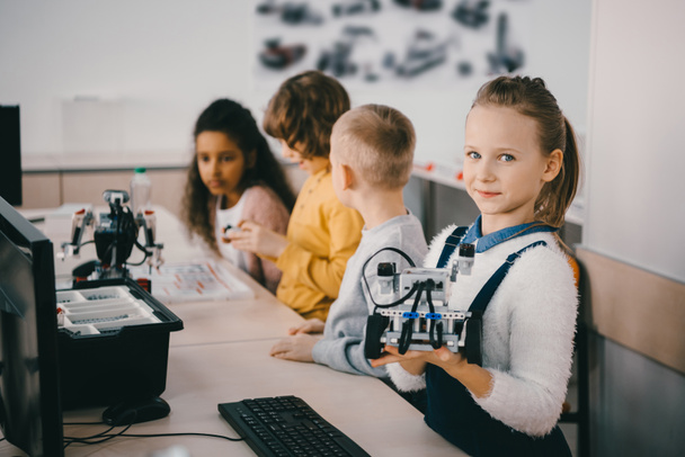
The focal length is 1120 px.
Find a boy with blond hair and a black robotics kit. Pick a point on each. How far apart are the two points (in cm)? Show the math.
Boy with blond hair: pixel (385, 226), depth ~ 238.1 cm
Black robotics kit: pixel (112, 342), depth ~ 196.9 cm
Offset in the image plane ~ 53.6 cm
Depth offset = 238.1 - 196.9 = 41.2 cm
Total distance = sqrt(offset in the image plane**2 + depth offset**2) = sqrt(53.6**2 + 41.2**2) = 67.6 cm
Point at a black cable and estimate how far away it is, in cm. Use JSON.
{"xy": [181, 436], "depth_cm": 191.4}
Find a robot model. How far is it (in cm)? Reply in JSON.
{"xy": [424, 311], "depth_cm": 169.7}
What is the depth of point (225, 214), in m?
3.44
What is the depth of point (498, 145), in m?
1.89
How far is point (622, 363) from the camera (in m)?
2.44
